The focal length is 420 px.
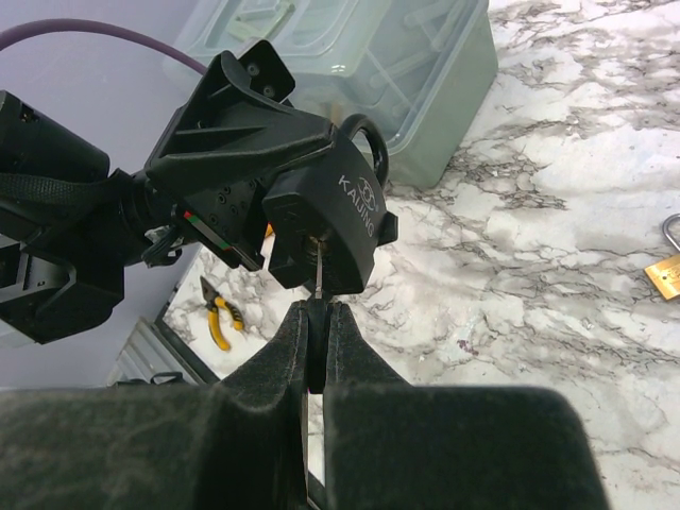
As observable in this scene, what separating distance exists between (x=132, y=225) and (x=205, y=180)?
0.101 m

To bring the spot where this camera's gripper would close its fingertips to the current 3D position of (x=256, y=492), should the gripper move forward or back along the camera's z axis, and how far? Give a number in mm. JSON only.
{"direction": "back", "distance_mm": 97}

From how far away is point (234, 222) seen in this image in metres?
0.226

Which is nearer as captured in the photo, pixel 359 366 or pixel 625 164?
pixel 359 366

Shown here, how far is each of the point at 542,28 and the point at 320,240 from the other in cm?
51.3

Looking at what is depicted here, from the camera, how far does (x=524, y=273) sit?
1.363 ft

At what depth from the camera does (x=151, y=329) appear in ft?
2.497

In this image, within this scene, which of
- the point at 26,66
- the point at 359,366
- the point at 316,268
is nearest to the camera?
the point at 359,366

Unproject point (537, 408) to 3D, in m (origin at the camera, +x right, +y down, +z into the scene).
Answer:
(0.015, 0.012, 0.032)

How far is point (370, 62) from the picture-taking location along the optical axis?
374 millimetres

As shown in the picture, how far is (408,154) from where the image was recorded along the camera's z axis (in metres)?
0.431

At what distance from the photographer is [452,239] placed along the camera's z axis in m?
0.476

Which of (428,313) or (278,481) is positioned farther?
(428,313)

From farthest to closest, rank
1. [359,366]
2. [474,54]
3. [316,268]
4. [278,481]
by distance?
[474,54] → [316,268] → [359,366] → [278,481]

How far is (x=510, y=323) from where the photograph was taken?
1.331 feet

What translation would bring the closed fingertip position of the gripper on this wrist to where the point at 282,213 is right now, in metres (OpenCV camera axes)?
(-0.018, -0.037, 0.011)

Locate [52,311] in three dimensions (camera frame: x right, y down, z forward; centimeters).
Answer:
(-19.7, 3.7, 27.9)

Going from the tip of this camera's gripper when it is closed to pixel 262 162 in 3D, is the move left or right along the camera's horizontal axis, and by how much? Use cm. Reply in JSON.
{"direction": "left", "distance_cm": 2.8}

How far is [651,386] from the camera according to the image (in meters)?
0.327

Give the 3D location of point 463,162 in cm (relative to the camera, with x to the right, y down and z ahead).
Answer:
(14.6, -11.6, 50.5)

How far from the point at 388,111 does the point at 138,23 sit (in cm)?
47.9

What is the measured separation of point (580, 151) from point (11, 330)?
52.1 cm

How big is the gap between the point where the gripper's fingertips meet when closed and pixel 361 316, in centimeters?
36.4

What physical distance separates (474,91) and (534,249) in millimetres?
205

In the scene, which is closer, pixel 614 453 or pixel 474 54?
pixel 614 453

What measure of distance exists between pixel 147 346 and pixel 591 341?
69.5 cm

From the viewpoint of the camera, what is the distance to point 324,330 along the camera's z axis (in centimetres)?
11.4
